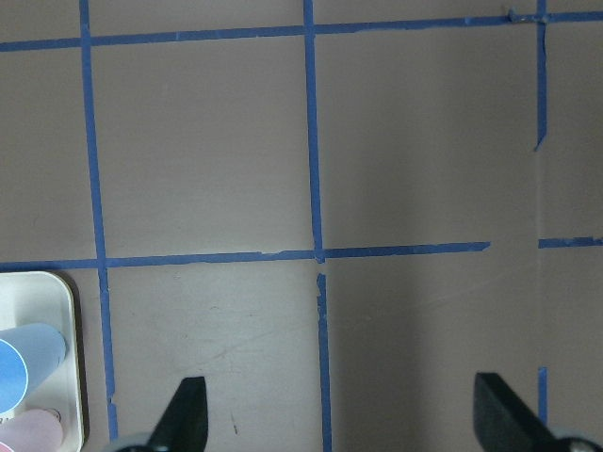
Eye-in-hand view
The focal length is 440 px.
What is the projected distance from the fingertips to the cup at (32, 348) along the approach direction in centimeters?
25.4 cm
Looking at the gripper, is the cup at (32, 348) off to its left or its right?
left
